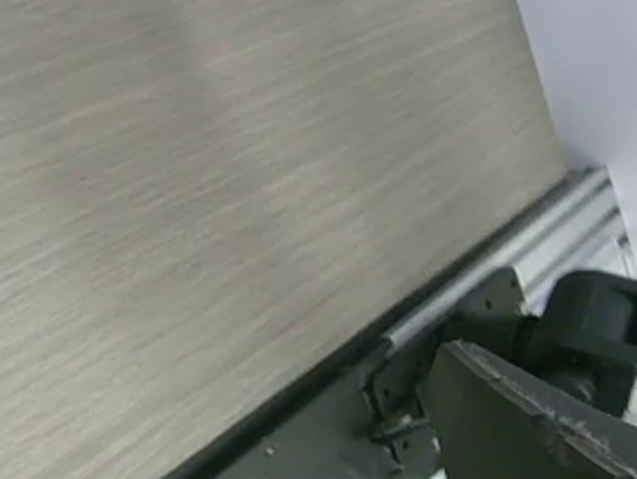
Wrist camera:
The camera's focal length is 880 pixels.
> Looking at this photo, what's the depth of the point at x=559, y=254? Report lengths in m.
0.806 m
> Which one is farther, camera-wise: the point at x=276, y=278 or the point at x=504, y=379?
The point at x=276, y=278
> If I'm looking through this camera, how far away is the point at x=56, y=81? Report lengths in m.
0.446 m
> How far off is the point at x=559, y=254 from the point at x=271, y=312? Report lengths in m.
0.355 m
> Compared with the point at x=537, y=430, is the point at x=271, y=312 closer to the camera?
Nope
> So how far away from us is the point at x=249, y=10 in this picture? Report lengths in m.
0.555 m
